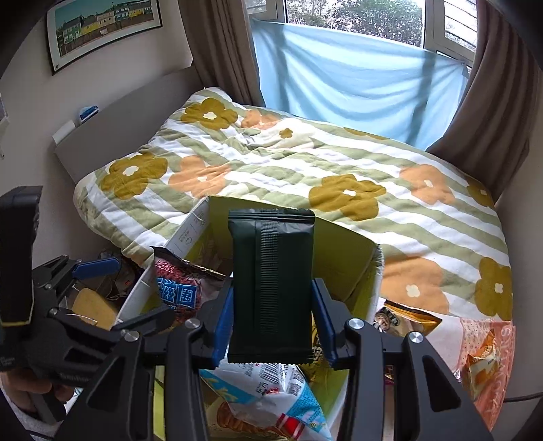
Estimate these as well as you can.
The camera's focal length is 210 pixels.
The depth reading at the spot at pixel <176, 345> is 63 millimetres.
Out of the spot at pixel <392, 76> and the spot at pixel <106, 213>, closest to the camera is the spot at pixel <106, 213>.
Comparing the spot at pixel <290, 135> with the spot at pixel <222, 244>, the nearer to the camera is the spot at pixel <222, 244>.
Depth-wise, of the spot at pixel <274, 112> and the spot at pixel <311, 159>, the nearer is the spot at pixel <311, 159>.
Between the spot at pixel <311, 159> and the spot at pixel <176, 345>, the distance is 882 millimetres.
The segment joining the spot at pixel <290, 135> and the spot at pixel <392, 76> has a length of 767 millimetres.
